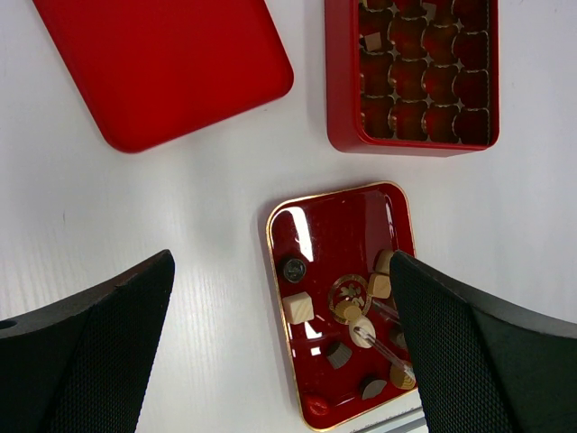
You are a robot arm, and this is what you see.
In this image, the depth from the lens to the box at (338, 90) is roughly 35 cm.
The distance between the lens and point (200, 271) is 33 cm.
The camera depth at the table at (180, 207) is 32 cm.
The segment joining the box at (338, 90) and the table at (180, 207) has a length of 19 cm.
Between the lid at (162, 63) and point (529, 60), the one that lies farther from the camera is point (529, 60).
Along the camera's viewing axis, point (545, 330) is 7 cm out.
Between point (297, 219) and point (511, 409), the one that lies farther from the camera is point (297, 219).
